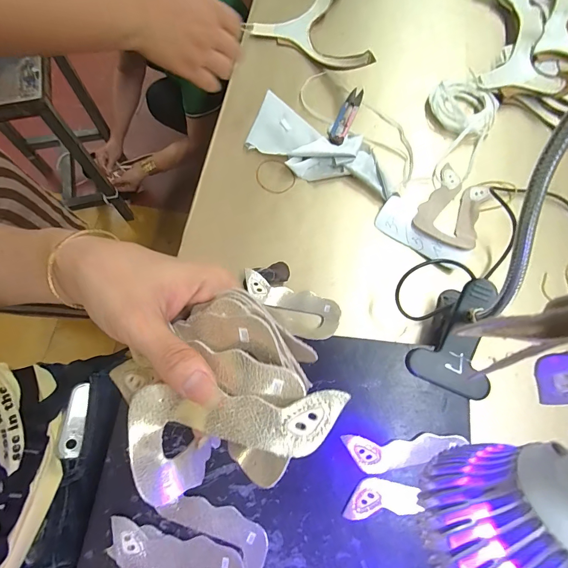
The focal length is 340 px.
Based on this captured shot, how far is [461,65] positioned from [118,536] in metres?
0.65

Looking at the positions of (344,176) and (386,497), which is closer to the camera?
(386,497)

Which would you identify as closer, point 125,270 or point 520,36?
point 125,270

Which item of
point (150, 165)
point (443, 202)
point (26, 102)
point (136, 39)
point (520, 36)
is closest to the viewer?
point (136, 39)

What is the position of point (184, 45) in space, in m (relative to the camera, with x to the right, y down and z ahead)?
(-0.101, -0.243, 0.348)

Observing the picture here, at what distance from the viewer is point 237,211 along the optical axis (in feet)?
1.28

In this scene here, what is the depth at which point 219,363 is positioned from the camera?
0.567 feet

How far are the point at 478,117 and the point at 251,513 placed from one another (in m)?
0.50

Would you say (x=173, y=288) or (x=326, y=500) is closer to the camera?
(x=173, y=288)

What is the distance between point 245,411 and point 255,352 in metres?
0.03

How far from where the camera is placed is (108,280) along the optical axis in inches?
6.87

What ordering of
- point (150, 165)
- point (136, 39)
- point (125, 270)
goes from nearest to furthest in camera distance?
point (125, 270)
point (136, 39)
point (150, 165)

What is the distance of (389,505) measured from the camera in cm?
27.8

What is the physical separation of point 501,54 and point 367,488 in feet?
1.85

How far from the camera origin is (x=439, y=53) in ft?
1.59

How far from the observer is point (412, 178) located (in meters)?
0.41

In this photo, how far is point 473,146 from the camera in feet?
1.41

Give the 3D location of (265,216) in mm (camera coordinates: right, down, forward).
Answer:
(-21, -77, 391)

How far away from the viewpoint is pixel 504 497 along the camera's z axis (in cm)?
13.2

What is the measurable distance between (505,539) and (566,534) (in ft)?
0.09

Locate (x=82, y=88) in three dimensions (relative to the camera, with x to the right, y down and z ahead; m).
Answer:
(-0.591, -0.574, 1.007)

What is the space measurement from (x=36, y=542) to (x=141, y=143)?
1255 mm

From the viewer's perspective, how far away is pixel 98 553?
265 millimetres
